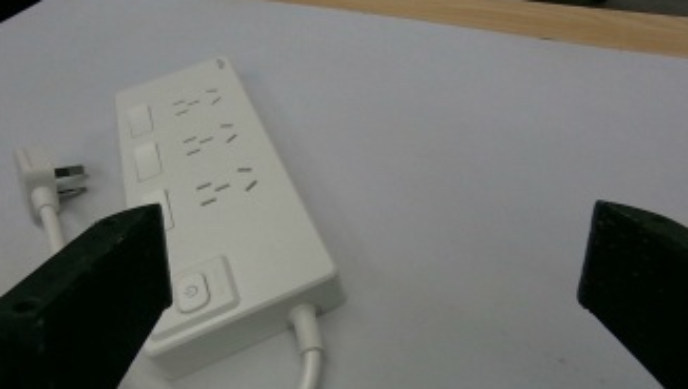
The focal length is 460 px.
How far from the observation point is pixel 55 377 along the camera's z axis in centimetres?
6.0

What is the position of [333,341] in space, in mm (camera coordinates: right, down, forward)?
(-5, 64, 199)

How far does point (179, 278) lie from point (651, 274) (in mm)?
176

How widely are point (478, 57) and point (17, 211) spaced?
0.327 m

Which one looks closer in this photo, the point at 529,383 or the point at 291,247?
the point at 529,383

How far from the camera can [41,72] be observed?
0.406 m

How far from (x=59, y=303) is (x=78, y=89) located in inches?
14.90

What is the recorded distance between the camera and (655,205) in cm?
22.7

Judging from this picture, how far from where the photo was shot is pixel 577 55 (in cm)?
31.9

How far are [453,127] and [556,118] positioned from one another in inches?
2.40

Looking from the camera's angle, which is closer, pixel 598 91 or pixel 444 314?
pixel 444 314

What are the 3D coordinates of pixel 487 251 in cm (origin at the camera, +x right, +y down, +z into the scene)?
(6.9, 2.7, 22.1)

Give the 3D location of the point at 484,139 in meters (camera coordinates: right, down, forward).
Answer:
(0.084, -0.033, 0.273)

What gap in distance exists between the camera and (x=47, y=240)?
237mm

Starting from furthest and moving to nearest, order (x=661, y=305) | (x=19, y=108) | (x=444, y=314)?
(x=19, y=108) > (x=444, y=314) > (x=661, y=305)

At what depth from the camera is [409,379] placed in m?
0.185

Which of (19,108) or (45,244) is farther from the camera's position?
(19,108)

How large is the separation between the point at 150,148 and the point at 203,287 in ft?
0.369

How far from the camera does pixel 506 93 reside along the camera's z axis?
300mm

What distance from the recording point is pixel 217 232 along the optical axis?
0.217 m

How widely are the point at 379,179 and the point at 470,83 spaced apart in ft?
0.353

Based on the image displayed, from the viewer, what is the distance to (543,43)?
334 mm

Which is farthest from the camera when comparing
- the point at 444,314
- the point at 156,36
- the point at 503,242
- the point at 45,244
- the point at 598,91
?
the point at 156,36
